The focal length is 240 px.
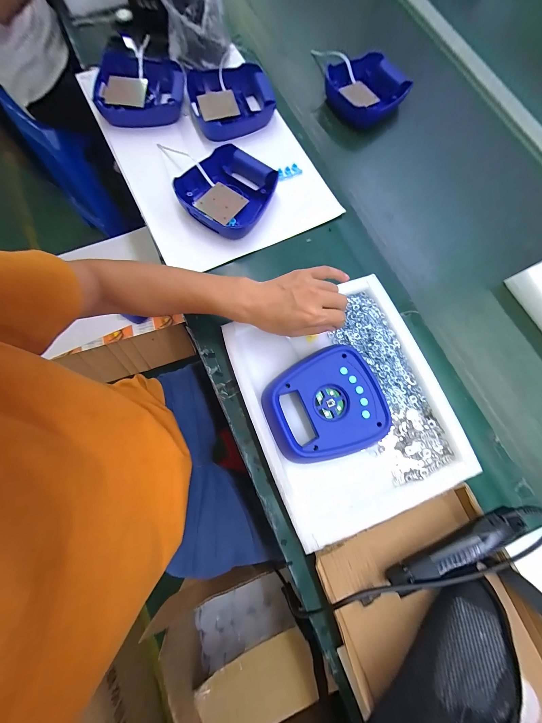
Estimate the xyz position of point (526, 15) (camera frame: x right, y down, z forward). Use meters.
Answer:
(0.884, -1.195, 0.846)

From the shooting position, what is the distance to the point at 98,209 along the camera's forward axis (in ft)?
3.67

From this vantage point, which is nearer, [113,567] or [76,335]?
[113,567]

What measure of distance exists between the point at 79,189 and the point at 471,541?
1.65 m

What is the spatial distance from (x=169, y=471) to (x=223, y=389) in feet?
0.58

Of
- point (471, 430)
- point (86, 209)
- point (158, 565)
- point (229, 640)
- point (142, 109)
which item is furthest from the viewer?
point (86, 209)

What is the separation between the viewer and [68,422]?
0.30m

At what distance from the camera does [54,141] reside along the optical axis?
32.31 inches

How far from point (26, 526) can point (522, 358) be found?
0.76 metres

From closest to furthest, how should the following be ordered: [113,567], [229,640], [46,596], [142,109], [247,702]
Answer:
[46,596], [113,567], [142,109], [247,702], [229,640]

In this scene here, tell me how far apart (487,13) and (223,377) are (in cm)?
160.2

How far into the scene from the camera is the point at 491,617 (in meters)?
0.33

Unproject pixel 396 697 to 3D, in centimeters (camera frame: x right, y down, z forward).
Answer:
(15.6, 41.6, 30.4)

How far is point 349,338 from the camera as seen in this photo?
16.63 inches

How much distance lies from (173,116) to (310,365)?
2.000 ft

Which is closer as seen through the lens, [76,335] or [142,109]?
[142,109]

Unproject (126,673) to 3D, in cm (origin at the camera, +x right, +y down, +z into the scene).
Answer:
(-46.6, 101.0, 79.1)

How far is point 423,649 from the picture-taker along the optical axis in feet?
1.08

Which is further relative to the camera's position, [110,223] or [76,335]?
[110,223]

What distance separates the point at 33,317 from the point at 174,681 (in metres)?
0.87

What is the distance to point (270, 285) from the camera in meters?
0.35

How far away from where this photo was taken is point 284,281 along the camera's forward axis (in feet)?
1.14

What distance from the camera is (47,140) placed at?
0.83 meters
